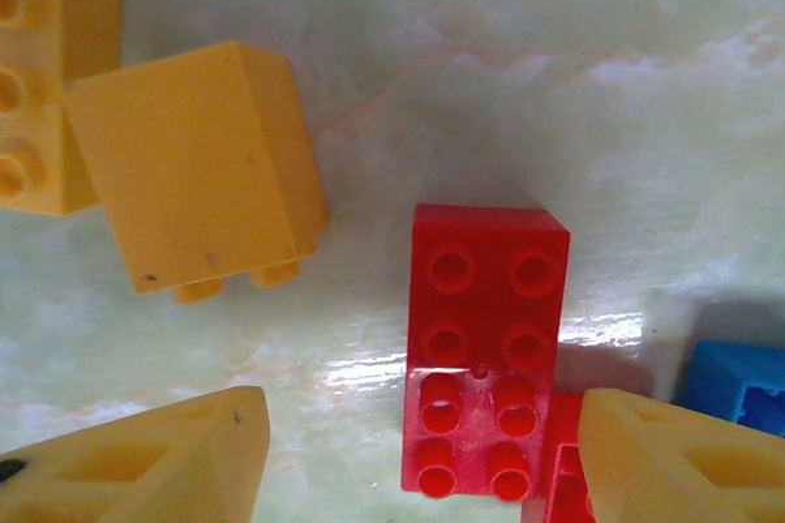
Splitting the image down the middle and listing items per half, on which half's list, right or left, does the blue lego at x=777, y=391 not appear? left
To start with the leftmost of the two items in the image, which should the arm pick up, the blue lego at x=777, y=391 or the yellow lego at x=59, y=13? the yellow lego
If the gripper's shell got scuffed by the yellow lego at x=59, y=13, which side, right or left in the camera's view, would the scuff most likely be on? left
